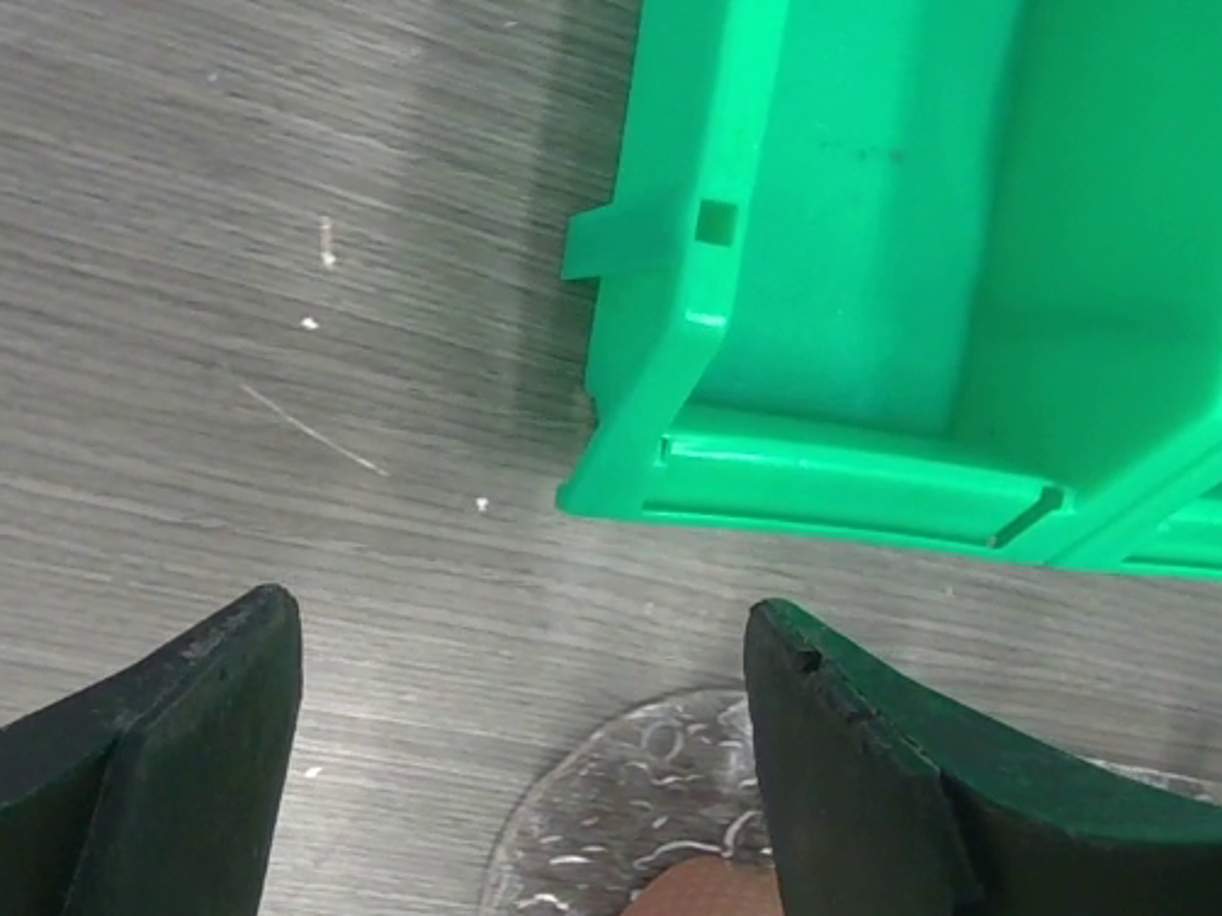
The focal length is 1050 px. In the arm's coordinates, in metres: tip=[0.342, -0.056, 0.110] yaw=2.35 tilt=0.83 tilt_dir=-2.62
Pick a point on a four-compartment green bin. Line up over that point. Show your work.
Four-compartment green bin: at (1070, 249)
Going straight down, the gripper lands at: (416, 531)
Offset right in the picture ~ 0.143 m
Offset up in the picture ~ 0.064 m
Picture right, in the arm's axes = (cos(yaw), sin(yaw)) = (cos(2.35), sin(2.35)) = (-0.703, 0.711)
Picture up, in the arm's axes = (-sin(yaw), cos(yaw)) = (-0.711, -0.703)
Move = offset right * picture right + offset up * picture up = 0.143 * (-0.703, 0.711) + 0.064 * (-0.711, -0.703) = (-0.146, 0.057) m
Target = tip + move = (0.342, -0.056) + (-0.146, 0.057) = (0.196, 0.001) m
Distance to move = sqrt((-0.146)**2 + 0.057**2) = 0.157 m
Lined up before the move (within 0.02 m)? 0.157 >= 0.02, so no
